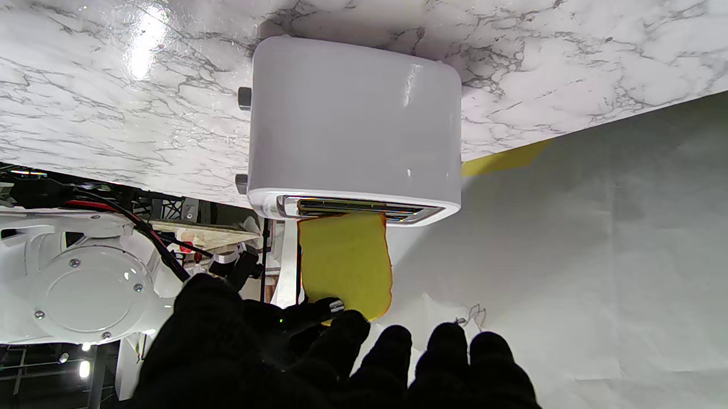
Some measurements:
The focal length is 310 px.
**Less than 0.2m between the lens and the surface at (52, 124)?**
no

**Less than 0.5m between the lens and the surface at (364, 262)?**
yes

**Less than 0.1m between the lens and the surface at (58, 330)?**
no

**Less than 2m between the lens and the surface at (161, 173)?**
yes

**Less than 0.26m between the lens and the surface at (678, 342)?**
no

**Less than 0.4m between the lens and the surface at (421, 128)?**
yes

